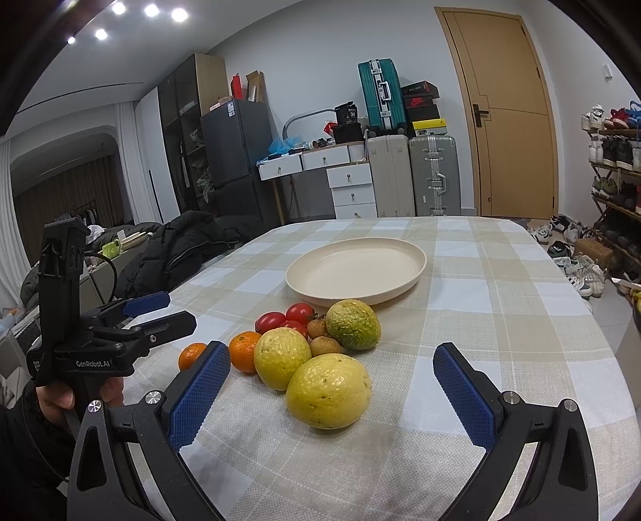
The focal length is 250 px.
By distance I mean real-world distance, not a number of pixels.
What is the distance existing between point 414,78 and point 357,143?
36.49 inches

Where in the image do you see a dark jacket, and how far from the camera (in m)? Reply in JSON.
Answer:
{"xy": [188, 241], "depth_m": 0.792}

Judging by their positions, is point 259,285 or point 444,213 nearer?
point 259,285

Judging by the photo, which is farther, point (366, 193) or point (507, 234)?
point (366, 193)

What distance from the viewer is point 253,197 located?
2.201 metres

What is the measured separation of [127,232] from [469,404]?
2082 millimetres

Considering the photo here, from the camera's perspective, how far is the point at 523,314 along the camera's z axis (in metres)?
0.214

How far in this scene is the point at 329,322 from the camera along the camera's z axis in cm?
22.2

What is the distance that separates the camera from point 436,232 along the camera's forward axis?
48.9 cm

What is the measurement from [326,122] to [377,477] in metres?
2.545

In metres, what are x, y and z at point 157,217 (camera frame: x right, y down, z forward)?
(-2.584, -0.882, 2.884)

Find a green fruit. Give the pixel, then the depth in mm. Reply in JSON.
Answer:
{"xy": [353, 324], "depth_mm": 212}

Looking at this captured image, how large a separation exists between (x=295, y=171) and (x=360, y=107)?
2.915 ft

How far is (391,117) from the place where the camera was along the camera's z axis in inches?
62.88

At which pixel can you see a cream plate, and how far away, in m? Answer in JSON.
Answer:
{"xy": [357, 269], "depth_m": 0.386}

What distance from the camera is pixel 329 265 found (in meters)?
0.425

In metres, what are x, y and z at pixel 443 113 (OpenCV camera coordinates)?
(1.004, -1.478, 1.688)

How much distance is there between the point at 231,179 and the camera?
2194 millimetres

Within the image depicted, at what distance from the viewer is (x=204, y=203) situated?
2.589m
